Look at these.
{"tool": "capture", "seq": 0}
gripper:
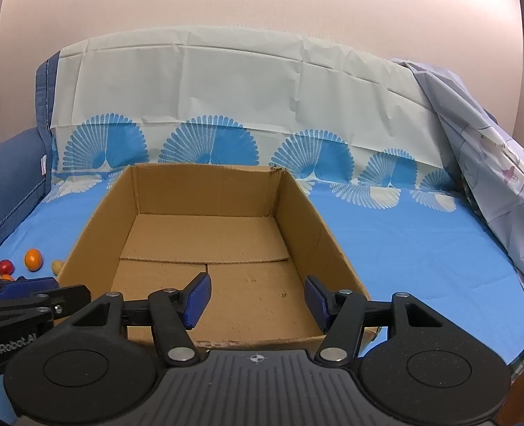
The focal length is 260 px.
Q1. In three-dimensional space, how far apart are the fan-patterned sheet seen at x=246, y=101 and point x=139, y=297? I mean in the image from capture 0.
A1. 22 inches.

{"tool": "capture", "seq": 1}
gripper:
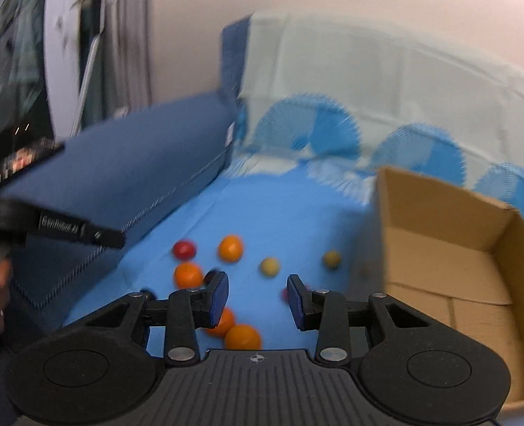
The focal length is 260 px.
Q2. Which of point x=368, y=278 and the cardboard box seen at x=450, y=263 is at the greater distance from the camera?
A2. The cardboard box seen at x=450, y=263.

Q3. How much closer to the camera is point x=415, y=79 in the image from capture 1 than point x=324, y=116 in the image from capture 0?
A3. 9 inches.

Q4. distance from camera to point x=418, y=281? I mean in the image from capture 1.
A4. 12 inches.

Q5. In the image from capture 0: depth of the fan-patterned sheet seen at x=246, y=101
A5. 26 inches.

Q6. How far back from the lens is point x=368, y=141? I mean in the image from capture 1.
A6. 22 inches.

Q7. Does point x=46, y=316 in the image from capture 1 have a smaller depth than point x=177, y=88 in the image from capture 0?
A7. Yes.

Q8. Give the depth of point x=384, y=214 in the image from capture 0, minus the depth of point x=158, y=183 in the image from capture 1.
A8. 8 inches.

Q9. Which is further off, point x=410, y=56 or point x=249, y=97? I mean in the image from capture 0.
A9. Point x=410, y=56.

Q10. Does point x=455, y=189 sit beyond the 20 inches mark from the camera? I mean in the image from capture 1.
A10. No.

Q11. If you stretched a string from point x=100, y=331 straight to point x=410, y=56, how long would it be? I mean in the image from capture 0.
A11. 47 inches.

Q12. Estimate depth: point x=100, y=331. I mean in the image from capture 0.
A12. 2 inches.

